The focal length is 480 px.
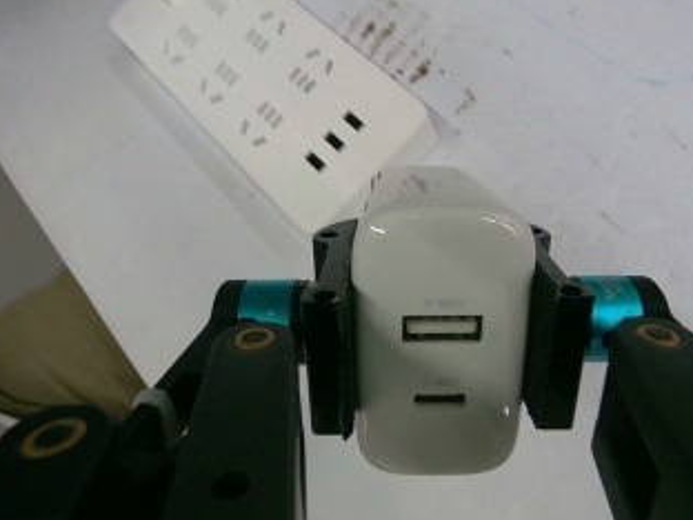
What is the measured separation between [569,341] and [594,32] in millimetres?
225

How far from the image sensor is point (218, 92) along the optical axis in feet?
0.90

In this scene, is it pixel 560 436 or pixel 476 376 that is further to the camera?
pixel 560 436

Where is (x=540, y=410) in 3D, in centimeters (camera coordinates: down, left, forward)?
(2.8, -3.6, 8.7)

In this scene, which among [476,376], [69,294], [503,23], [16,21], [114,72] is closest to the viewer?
[476,376]

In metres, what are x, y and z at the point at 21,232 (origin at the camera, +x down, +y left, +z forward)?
(-0.077, 0.899, 1.395)

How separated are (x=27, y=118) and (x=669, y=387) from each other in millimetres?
428

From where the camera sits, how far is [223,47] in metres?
0.28

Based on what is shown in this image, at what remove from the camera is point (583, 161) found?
229mm

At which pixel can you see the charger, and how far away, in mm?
[438,336], 88 mm

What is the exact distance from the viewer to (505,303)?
86mm

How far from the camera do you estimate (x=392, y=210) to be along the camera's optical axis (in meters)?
0.08

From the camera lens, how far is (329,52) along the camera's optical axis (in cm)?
25.6

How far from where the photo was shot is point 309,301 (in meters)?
0.08

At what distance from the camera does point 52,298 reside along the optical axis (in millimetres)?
454

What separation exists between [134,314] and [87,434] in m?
0.26

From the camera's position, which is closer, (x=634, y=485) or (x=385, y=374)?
(x=634, y=485)

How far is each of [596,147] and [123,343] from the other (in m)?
0.28
